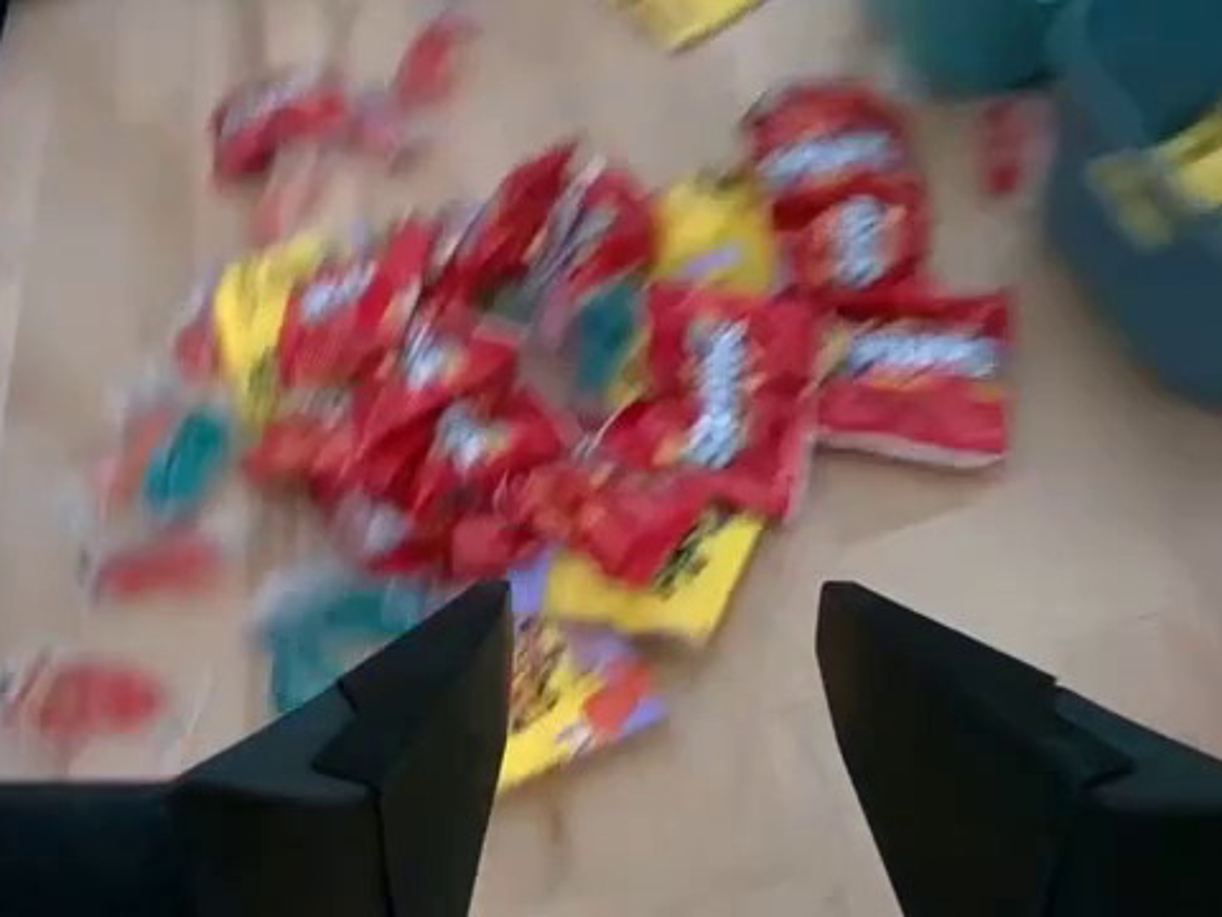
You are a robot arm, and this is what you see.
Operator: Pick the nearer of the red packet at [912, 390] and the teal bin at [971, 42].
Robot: red packet
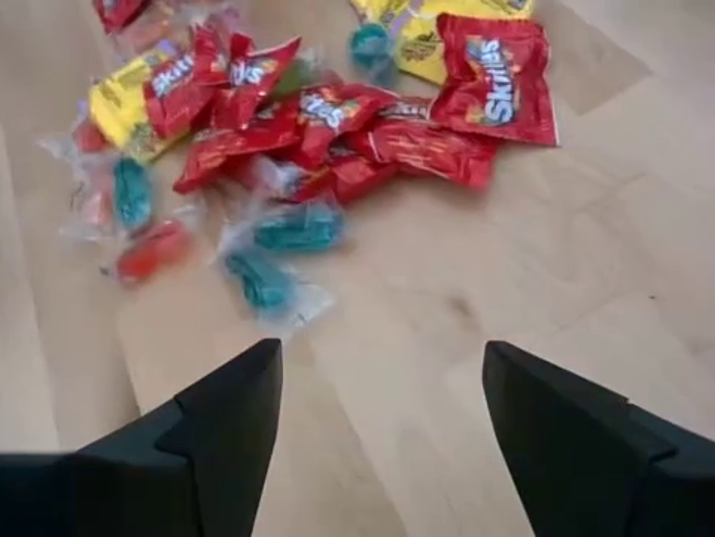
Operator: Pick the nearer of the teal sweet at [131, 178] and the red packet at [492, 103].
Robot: red packet
